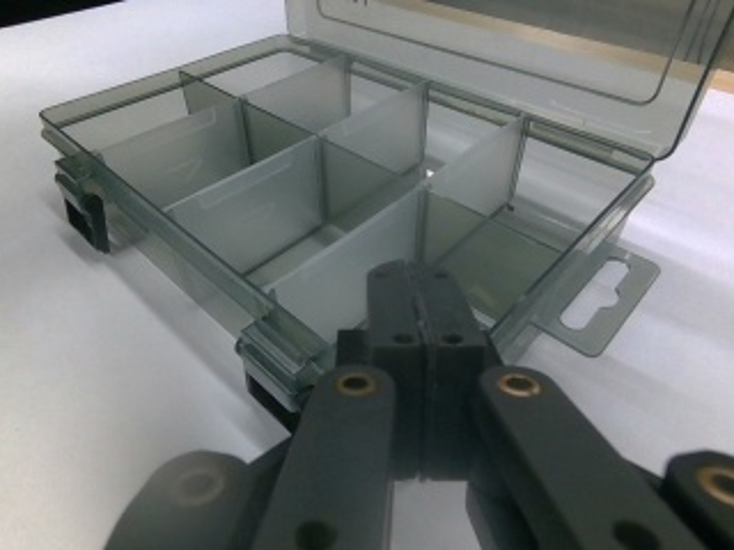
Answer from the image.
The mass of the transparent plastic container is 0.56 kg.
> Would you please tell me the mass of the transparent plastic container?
The mass of the transparent plastic container is 0.56 kg.
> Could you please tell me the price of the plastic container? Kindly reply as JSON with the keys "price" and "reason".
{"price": null, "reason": "The price can't be determined from the photo."}
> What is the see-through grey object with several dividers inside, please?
A plastic compartment organizer box
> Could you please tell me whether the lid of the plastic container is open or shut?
It is open
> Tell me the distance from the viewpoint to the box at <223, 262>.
12.6 cm
